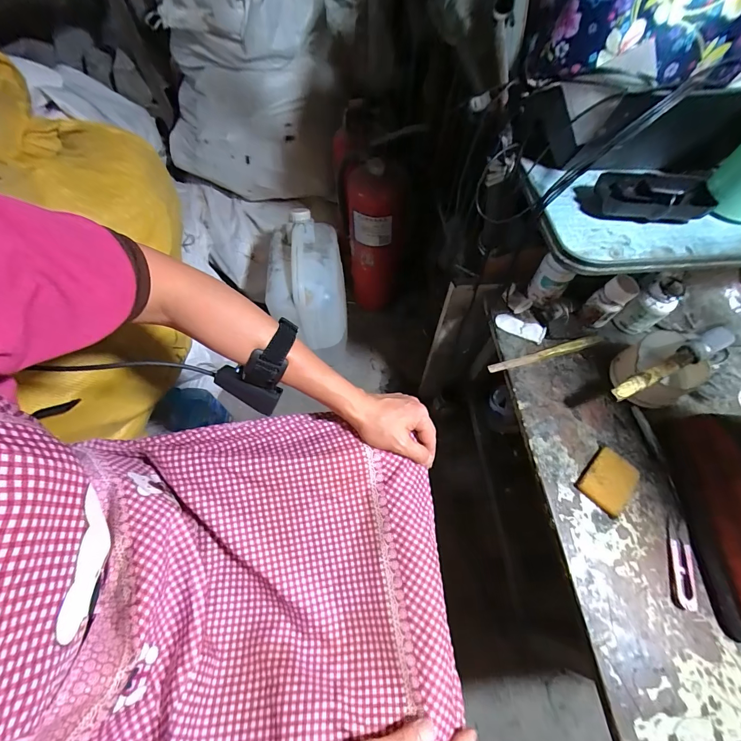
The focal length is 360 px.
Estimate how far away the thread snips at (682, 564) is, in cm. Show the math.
Edge pixels: (676, 519), (684, 610)
Real size ≈ 10.2 cm
Size in the image = √((684 − 676)² + (610 − 519)²) = 91 px
Depth = focal length × real size ÷ size in the image = 360 × 10.2 ÷ 91 = 40.4 cm
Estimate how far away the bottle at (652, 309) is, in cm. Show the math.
Edge pixels: (621, 332), (679, 279)
Real size ≈ 11.4 cm
Size in the image = √((679 − 621)² + (332 − 279)²) = 79 px
Depth = focal length × real size ÷ size in the image = 360 × 11.4 ÷ 79 = 51.9 cm
